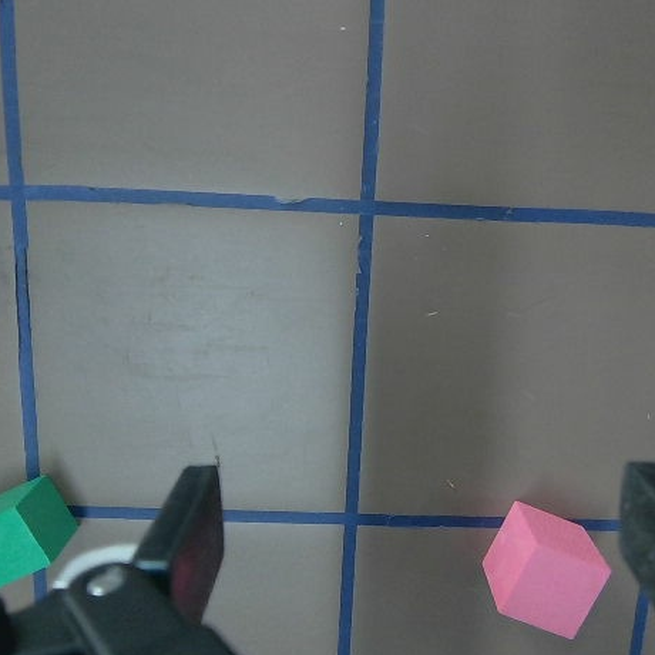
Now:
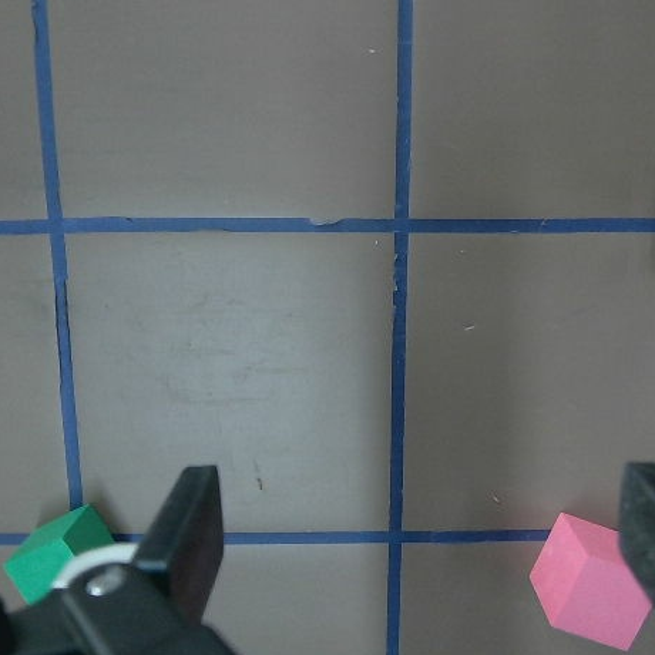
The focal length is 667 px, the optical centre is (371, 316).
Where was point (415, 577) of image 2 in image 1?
[369, 559]
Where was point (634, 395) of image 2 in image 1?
[593, 386]
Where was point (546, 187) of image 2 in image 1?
[513, 175]
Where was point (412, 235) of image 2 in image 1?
[377, 218]
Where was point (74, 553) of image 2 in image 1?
[25, 522]
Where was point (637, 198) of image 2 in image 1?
[603, 190]
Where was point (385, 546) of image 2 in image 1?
[340, 527]
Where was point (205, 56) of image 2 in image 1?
[174, 26]
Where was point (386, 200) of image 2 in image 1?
[352, 180]
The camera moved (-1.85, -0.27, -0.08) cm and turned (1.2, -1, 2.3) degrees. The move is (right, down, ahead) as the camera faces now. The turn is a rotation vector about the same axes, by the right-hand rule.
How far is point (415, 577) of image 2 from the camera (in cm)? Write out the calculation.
Match in image 1: (369, 559)
Lens distortion: small
Corrected for the turn = (369, 559) rotated by (-1.2, 1, -2.3) degrees = (391, 575)
Disparity in x = 391 − 415 = -24 px
Pixels from centre = 391 − 371 = 20 px
Depth = (focal length × move right − pixels from centre × move ahead) ÷ disparity = (667 × (-1.85) − 20 × (-0.08)) ÷ (-24) = (-1233.95 − (-1.6)) ÷ (-24) = -1232.35 ÷ (-24) = 51.3 cm
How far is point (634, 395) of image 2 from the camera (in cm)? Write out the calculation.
Match in image 1: (593, 386)
Lens distortion: small
Corrected for the turn = (593, 386) rotated by (-1.2, 1, -2.3) degrees = (609, 391)
Disparity in x = 609 − 634 = -25 px
Pixels from centre = 609 − 371 = 238 px
Depth = (focal length × move right − pixels from centre × move ahead) ÷ disparity = (667 × (-1.85) − 238 × (-0.08)) ÷ (-25) = (-1233.95 − (-19.04)) ÷ (-25) = -1214.91 ÷ (-25) = 48.6 cm
